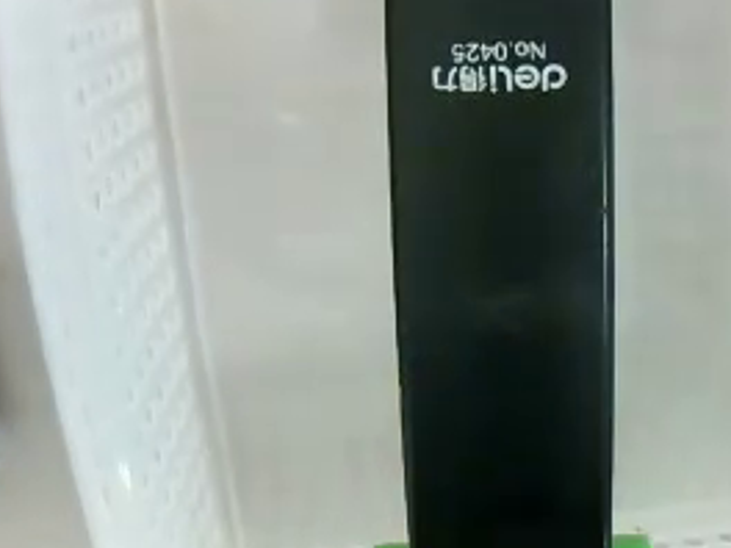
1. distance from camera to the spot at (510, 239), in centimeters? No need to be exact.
12
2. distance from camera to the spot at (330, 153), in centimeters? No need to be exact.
28
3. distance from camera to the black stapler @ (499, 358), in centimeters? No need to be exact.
12
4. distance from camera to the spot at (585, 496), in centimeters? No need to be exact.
12
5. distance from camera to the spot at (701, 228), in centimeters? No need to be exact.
29
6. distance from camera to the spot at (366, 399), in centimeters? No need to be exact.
30
